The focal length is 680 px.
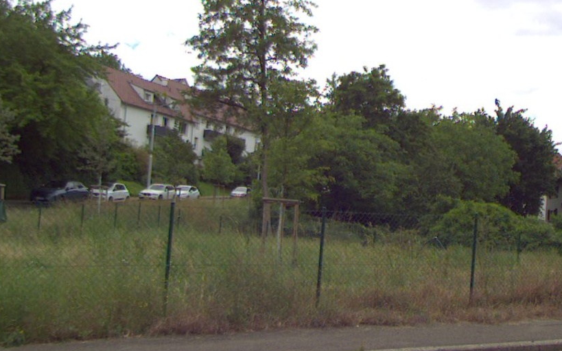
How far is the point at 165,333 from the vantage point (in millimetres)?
7942

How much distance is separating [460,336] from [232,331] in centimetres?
279

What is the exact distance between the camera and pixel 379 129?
175 feet

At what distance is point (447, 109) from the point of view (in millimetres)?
64902

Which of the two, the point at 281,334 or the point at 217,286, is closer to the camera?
the point at 281,334

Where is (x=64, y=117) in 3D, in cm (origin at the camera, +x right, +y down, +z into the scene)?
(-1196, -306, 3876)

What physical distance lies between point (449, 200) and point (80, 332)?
1603 inches

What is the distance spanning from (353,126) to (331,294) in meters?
43.0

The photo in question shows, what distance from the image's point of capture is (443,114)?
61901mm

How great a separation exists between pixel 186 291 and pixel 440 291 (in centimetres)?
398

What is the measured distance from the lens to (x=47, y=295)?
8.09 meters

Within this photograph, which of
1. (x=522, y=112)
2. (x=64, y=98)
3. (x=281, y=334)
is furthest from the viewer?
(x=522, y=112)

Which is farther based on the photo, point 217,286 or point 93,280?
point 217,286

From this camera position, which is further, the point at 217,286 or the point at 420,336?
the point at 217,286

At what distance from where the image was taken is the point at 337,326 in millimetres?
8422

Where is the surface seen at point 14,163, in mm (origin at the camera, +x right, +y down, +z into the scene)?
(-16789, -644, 44177)

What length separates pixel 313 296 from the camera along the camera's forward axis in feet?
30.4

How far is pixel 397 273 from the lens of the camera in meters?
10.5

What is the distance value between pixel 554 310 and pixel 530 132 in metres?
65.7

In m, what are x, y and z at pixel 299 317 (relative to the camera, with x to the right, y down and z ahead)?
(0.26, 1.82, 8.89)

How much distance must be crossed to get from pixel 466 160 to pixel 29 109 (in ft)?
118

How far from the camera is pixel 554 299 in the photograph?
10.7 metres

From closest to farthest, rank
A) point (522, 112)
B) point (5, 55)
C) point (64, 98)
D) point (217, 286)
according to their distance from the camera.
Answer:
point (217, 286), point (64, 98), point (5, 55), point (522, 112)
